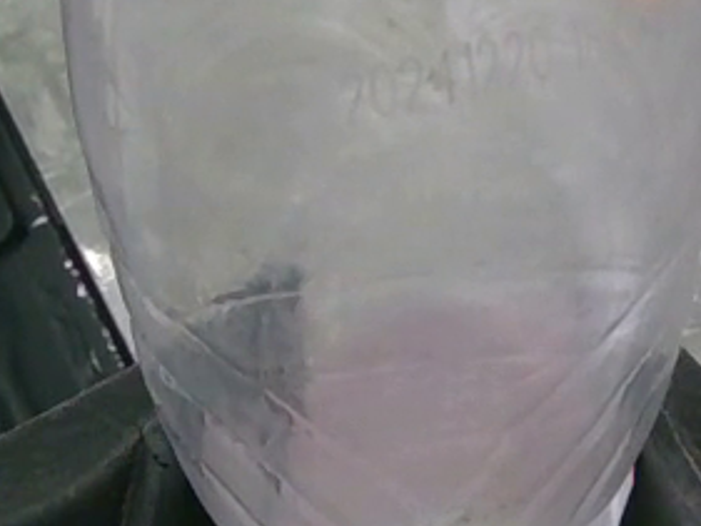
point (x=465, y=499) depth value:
8.3 cm.
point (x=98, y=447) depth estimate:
9.1 cm.
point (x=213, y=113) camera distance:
7.7 cm.
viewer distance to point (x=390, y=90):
7.4 cm.
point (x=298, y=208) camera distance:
7.6 cm.
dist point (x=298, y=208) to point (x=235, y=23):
1.4 cm.
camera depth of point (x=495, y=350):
7.9 cm.
